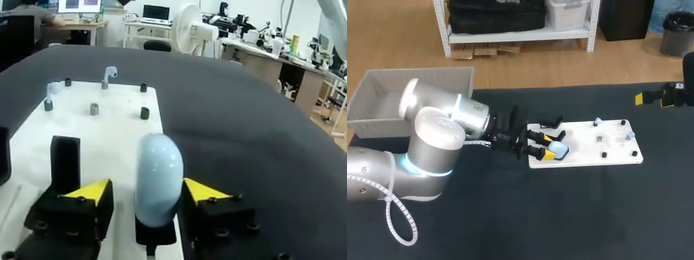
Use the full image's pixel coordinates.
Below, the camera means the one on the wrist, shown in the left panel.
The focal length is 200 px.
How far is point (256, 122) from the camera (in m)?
0.268
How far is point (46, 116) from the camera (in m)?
0.213
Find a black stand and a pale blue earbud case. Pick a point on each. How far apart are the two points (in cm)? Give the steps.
Black stand: at (154, 234), depth ≈ 8.4 cm
Pale blue earbud case: at (156, 168), depth ≈ 8.8 cm
Offset in the image plane ≈ 3.5 cm
Depth offset = 8.8 - 8.4 = 0.4 cm
Total distance = sqrt(offset in the image plane^2 + depth offset^2) = sqrt(3.5^2 + 0.4^2) = 3.5 cm
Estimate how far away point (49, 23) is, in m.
1.664
